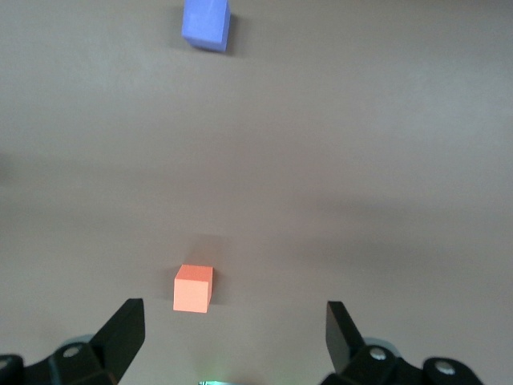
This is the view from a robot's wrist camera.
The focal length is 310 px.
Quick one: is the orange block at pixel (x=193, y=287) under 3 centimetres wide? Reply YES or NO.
NO

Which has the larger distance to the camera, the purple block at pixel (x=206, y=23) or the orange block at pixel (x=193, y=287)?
orange block

